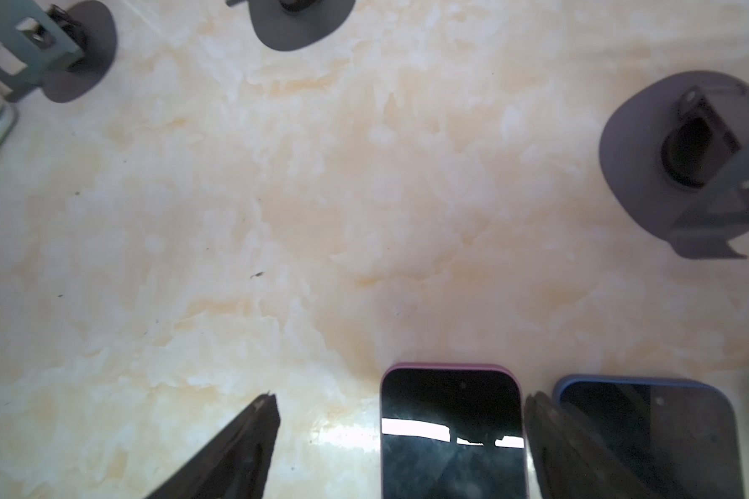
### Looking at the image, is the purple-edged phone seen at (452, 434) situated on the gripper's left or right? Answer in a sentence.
The lateral correction needed for the purple-edged phone seen at (452, 434) is to the right.

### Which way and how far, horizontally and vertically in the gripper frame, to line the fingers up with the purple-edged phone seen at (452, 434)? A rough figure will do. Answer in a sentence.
To line the gripper up with the purple-edged phone seen at (452, 434) in its own frame, it should move 1in to the right and 2in down.

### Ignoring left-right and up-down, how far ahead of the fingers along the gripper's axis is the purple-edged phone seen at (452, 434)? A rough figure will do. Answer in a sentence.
In the pointing direction, the distance still to close between the jaws and the purple-edged phone seen at (452, 434) is 1in.

